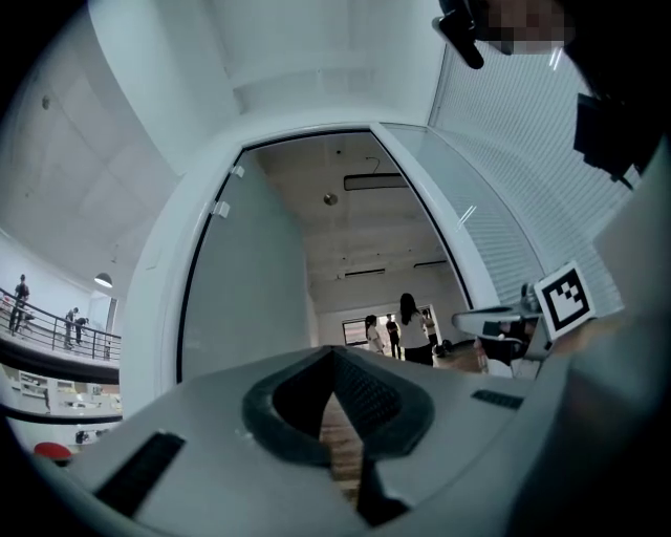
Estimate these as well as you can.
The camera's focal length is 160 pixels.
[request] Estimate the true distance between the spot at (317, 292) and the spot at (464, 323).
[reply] about 5.3m
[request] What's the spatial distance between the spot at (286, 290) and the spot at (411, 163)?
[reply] about 1.0m
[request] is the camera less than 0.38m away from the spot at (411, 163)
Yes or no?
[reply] no
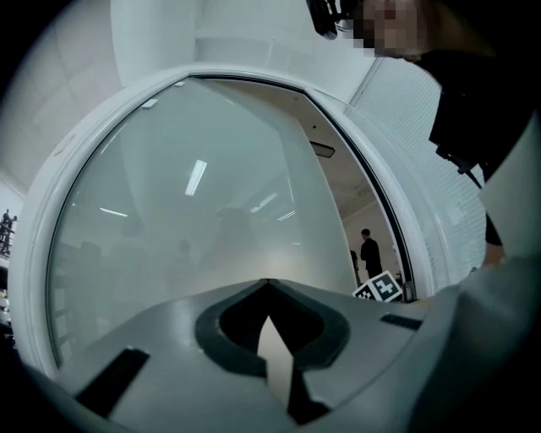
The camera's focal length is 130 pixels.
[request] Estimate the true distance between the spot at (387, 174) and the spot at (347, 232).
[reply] about 6.0m
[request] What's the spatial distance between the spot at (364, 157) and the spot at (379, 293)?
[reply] about 0.5m
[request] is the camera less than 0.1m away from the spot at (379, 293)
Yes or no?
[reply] no
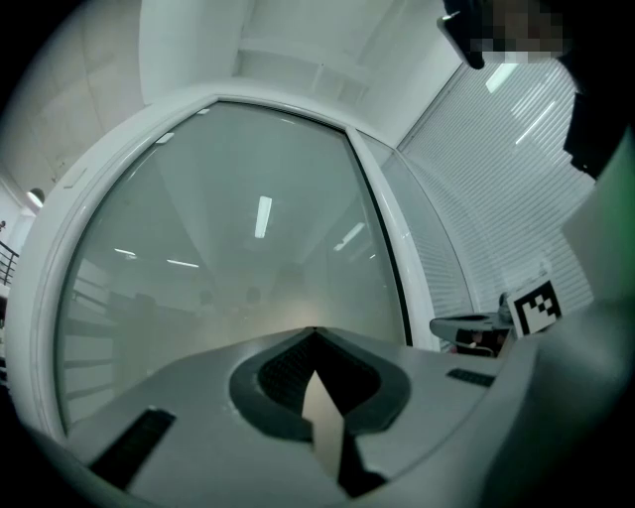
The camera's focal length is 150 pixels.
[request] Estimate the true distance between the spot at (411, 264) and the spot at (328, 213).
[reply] about 0.3m
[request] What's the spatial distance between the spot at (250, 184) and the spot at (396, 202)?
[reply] about 0.5m
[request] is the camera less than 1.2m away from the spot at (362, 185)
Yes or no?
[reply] yes
